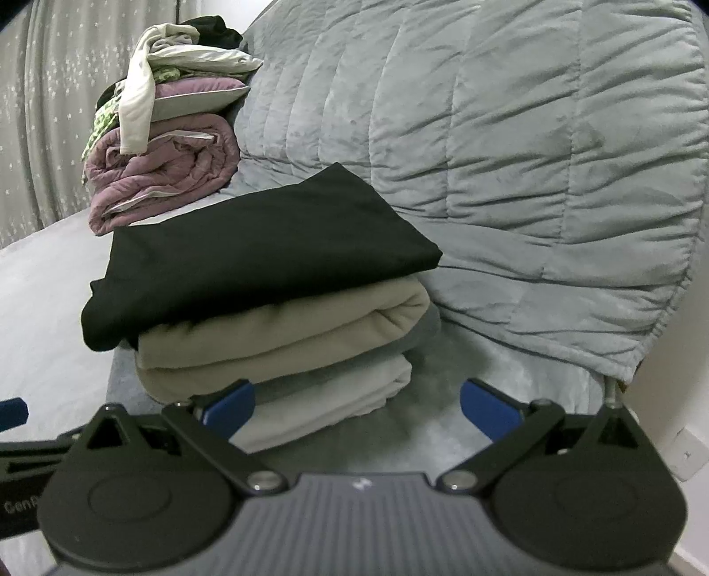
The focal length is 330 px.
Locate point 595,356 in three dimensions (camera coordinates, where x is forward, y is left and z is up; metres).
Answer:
(0.233, -0.204, -0.045)

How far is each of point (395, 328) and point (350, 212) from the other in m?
0.094

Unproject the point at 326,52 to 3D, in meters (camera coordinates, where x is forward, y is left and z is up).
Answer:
(0.510, 0.070, 0.498)

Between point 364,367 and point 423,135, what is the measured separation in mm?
276

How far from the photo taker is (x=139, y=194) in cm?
79.0

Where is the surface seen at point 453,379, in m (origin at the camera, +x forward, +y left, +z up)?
(0.283, -0.082, -0.068)

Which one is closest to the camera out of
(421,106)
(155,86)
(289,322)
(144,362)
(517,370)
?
(144,362)

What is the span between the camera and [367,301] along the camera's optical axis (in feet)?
0.678

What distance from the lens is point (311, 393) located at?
24.1cm

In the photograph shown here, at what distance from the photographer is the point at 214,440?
0.066 meters

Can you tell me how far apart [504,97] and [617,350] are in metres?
0.261

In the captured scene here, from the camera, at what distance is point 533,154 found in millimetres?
252

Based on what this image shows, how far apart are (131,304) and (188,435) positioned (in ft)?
0.346

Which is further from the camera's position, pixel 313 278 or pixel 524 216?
pixel 524 216

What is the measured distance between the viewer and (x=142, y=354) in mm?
143

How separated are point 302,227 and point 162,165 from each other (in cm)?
91.8

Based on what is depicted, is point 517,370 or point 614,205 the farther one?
point 517,370

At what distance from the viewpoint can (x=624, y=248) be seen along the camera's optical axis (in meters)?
0.210

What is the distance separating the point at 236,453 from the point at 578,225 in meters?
0.303

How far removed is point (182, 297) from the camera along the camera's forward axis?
146mm

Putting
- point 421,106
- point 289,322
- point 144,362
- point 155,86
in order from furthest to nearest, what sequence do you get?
point 155,86 > point 421,106 > point 289,322 > point 144,362

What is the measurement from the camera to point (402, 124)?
37.1 centimetres

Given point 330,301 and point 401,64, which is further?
point 401,64
